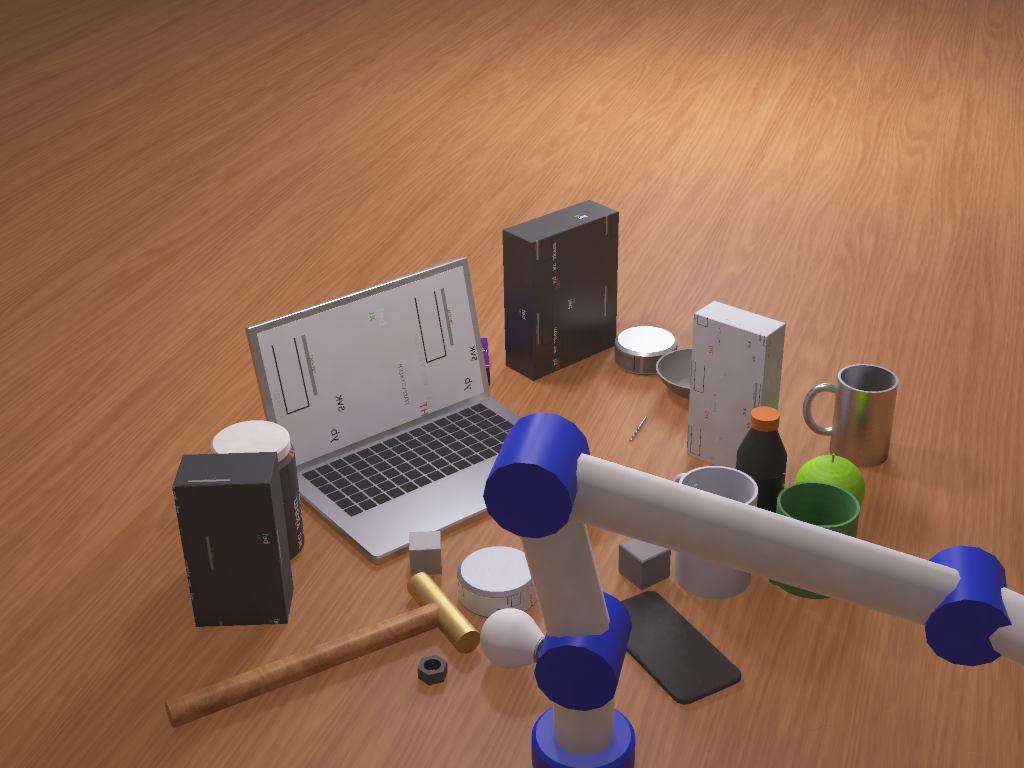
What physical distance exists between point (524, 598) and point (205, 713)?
0.333 meters

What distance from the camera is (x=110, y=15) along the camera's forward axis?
357.0cm

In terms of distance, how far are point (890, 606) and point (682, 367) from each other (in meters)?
0.729

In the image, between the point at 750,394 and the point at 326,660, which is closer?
the point at 326,660

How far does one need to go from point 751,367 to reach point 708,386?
7.0 cm

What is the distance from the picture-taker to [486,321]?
1976 millimetres

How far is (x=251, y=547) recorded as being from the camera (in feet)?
4.391

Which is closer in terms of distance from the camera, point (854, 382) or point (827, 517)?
point (827, 517)

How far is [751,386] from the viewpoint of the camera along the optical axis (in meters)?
1.546

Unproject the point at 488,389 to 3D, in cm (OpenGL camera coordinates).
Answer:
(-3.0, -0.7, -175.9)

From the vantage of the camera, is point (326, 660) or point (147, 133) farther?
point (147, 133)

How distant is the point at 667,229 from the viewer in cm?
225.9

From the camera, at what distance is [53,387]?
182.8cm

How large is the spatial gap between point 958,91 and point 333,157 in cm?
133.1

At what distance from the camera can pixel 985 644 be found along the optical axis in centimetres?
112.6

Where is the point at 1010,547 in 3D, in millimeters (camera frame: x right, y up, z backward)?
(543, -178, -1478)

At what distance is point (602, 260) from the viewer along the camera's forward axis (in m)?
1.818
